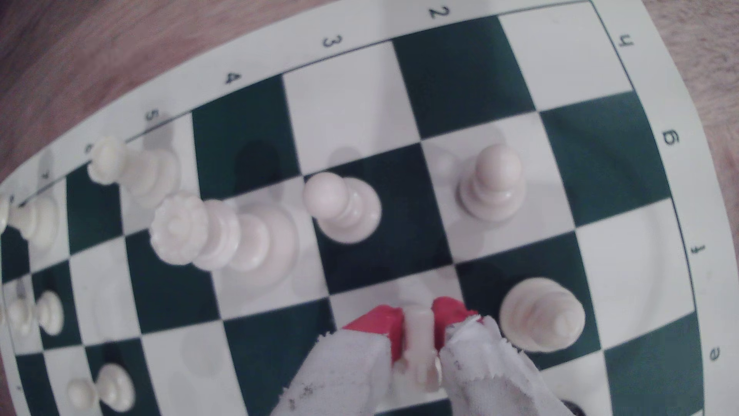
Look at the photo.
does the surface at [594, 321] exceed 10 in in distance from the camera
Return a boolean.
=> False
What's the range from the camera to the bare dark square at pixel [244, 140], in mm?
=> Approximately 151 mm.
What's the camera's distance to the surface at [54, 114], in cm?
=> 17.3 cm from the camera.
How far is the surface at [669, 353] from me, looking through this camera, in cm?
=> Looks like 12.1 cm.
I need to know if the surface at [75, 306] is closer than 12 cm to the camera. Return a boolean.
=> False
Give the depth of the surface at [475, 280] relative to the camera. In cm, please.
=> The camera is 13.4 cm from the surface at [475, 280].
